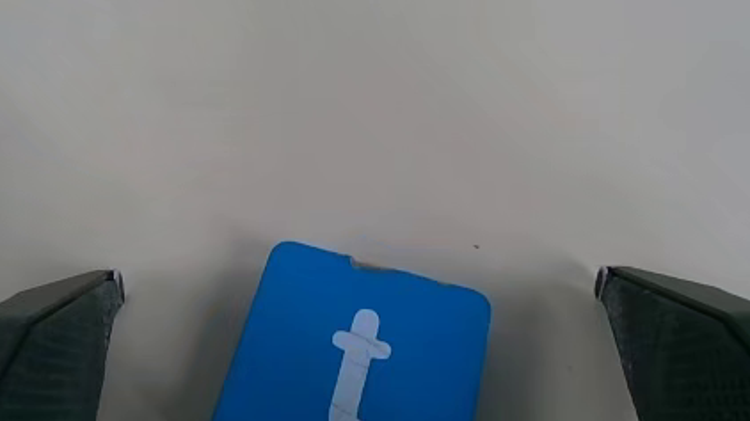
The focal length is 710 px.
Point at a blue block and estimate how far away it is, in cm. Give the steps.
Location: (347, 402)
Edge pixels: (237, 351), (473, 417)
Apparent size = √((473 - 237)² + (417 - 351)²) = 245 px
True size ≈ 3.0 cm
Depth = focal length × true size / apparent size = 710 × 3.0 / 245 = 8.7 cm
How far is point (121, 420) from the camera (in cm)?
9.6
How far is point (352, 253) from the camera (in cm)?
11.0
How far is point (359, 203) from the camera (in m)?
0.114
